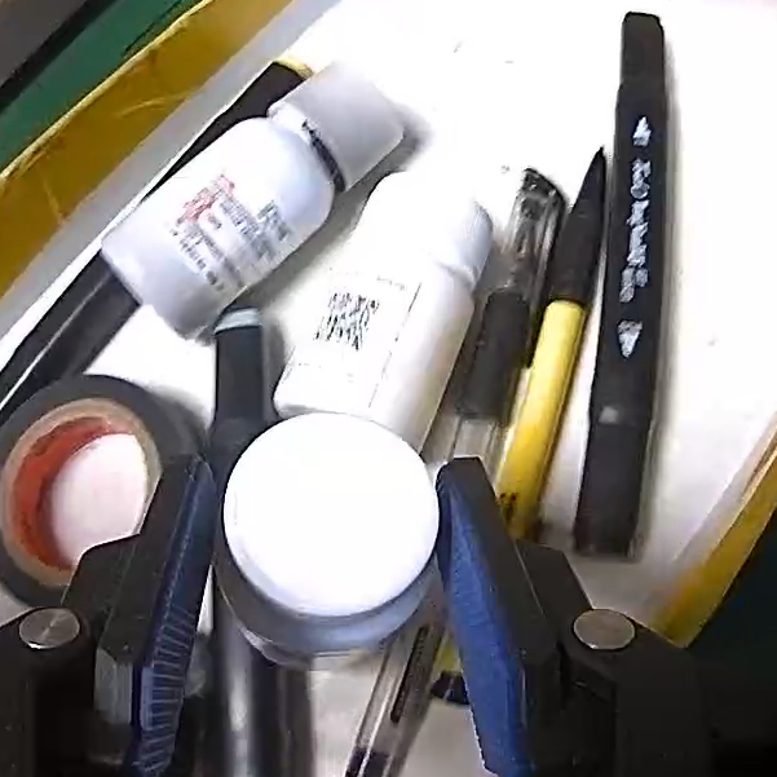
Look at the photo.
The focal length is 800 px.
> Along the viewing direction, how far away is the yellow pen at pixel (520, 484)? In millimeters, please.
approximately 147 millimeters
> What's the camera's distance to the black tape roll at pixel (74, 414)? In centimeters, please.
approximately 17.1 centimeters
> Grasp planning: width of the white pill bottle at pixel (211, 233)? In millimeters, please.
approximately 30 millimeters
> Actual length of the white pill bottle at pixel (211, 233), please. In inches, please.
approximately 2.9 inches
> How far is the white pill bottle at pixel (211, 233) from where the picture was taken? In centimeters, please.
approximately 16.9 centimeters
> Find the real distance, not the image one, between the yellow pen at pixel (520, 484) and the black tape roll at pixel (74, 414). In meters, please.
approximately 0.097 meters
